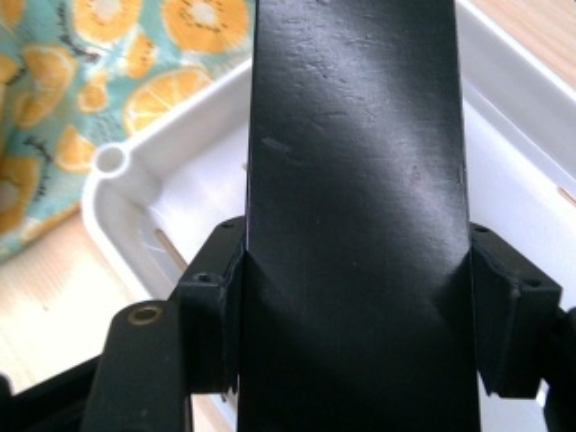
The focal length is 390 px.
How far away does point <515, 234> sit from the point where this was shot? A rough figure will do.
20 cm
is point <62, 348> further away than 10 cm from cam
Write 1 for yes and 0 for no.
1
If I drew a straight line from point <153, 317> to point <116, 89>, how long would it be? A rough figure will do.
17 cm
How far is point <303, 288> from me, looking through this camera? A rough figure will do.
8 cm
Can you tell how far point <116, 89> is from the camera? A rough figure will do.
20 cm
Which of point <153, 317> and point <188, 200> is at the front, depth-wise?
Point <153, 317>
